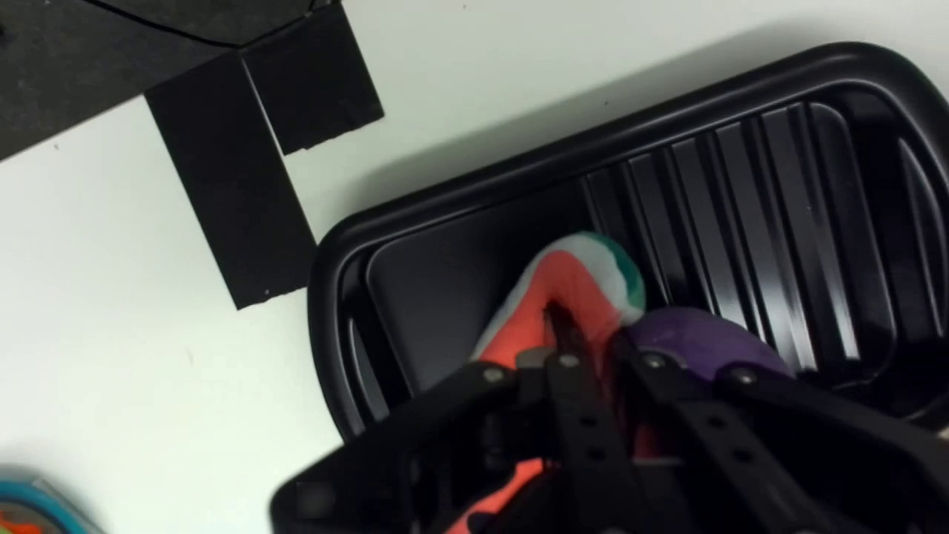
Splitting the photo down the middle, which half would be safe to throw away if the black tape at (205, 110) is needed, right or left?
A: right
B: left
A
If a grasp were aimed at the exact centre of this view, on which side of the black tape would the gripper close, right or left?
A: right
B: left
A
